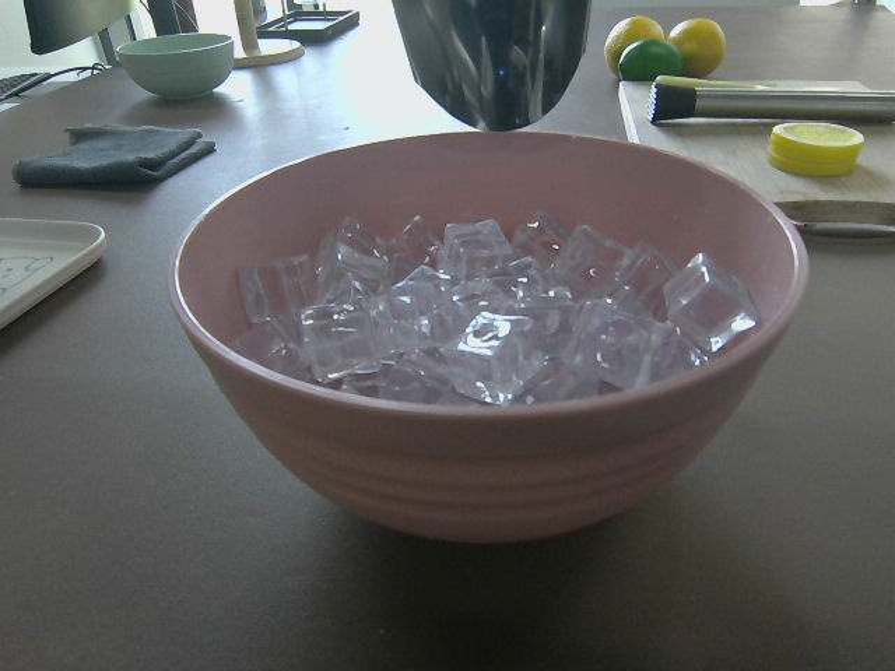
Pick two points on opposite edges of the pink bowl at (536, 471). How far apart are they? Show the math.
Physical span ≈ 14.8 cm
Edges: (192, 343), (783, 330)
Span in the image = √((783 − 192)² + (343 − 330)²) = 591 px
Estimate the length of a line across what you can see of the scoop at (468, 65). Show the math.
Physical span ≈ 6.9 cm
Edges: (410, 65), (578, 65)
Span in the image = 578 − 410 = 168 px
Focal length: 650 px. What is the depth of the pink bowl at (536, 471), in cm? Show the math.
Depth = focal length × physical span / span in the image = 650 × 14.8 / 591 = 16.3 cm
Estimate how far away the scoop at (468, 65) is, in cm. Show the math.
Depth = focal length × physical span / span in the image = 650 × 6.9 / 168 = 26.7 cm
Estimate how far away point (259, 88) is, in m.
0.795
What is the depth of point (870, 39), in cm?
90.4
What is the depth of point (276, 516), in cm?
23.9
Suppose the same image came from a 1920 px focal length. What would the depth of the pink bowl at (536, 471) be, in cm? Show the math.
Depth = focal length × physical span / span in the image = 1920 × 14.8 / 591 = 48.1 cm
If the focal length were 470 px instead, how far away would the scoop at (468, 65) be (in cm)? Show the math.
Depth = focal length × physical span / span in the image = 470 × 6.9 / 168 = 19.3 cm
